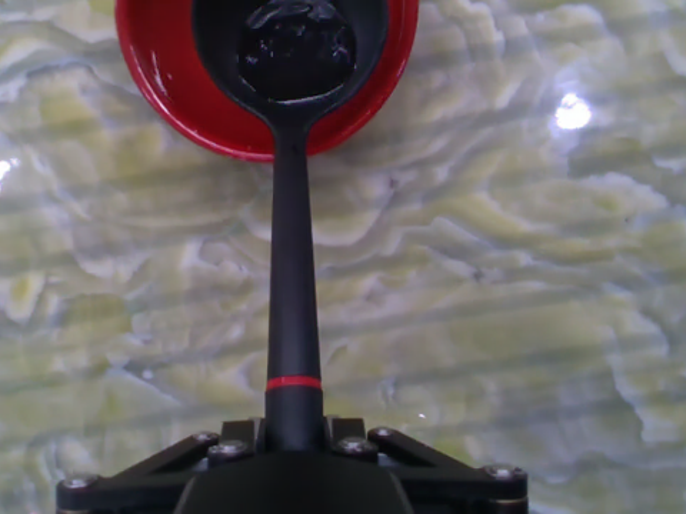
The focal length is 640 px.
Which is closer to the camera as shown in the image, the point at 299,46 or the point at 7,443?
the point at 299,46

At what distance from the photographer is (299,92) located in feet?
0.85

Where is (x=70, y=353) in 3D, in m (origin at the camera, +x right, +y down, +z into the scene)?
(-0.184, 0.065, 0.428)

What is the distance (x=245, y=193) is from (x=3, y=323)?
0.609 ft

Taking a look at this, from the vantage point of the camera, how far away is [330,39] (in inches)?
10.03

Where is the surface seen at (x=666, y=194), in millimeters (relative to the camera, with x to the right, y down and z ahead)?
(203, -39, 421)

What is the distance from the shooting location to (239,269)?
0.42 metres

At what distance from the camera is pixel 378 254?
42.3cm

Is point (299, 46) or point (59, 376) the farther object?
point (59, 376)

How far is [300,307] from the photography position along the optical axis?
17.7 centimetres

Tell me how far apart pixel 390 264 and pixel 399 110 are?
0.323ft

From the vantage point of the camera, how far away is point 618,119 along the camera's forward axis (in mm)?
412

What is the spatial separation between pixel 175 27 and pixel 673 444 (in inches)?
16.45

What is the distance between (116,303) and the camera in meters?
0.42

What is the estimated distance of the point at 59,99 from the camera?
0.40 m

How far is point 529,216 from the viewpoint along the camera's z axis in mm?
421

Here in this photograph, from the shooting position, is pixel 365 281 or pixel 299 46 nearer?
pixel 299 46

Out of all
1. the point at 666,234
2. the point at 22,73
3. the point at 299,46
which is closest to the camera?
the point at 299,46

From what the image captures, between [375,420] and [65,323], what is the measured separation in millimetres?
219

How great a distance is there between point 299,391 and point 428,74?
0.962 ft

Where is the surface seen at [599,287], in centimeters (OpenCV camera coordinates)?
(16.5, 2.0, 43.0)

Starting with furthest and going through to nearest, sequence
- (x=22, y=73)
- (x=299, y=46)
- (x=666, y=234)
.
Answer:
(x=666, y=234), (x=22, y=73), (x=299, y=46)

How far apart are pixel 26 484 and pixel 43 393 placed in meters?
0.07
